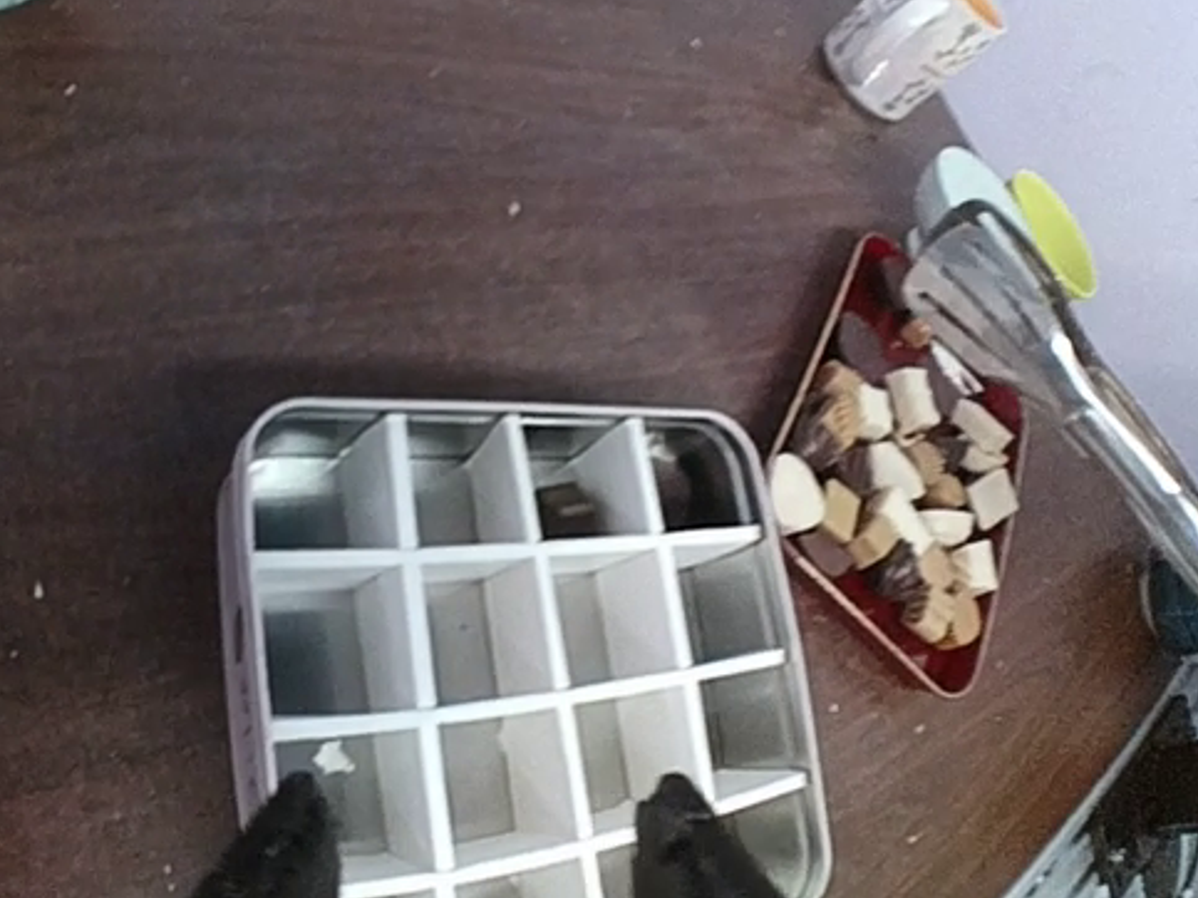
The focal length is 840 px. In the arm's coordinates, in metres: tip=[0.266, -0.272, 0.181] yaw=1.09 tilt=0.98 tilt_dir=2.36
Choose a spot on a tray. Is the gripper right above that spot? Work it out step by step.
Tray: at (948, 673)
Where the gripper would land: (258, 792)
Offset right in the picture ≈ 0.327 m
Offset up in the picture ≈ 0.046 m
Picture right, in the arm's axes = (cos(yaw), sin(yaw)) = (cos(1.09), sin(1.09)) = (0.462, 0.887)
Picture up, in the arm's axes = (-sin(yaw), cos(yaw)) = (-0.887, 0.462)
Move = offset right * picture right + offset up * picture up = 0.327 * (0.462, 0.887) + 0.046 * (-0.887, 0.462) = (0.110, 0.311) m
New position = tip + move = (0.266, -0.272) + (0.110, 0.311) = (0.376, 0.039) m
Distance to move = sqrt(0.110^2 + 0.311^2) = 0.330 m
Lined up (within 0.02 m)? 0.330 >= 0.02, so no
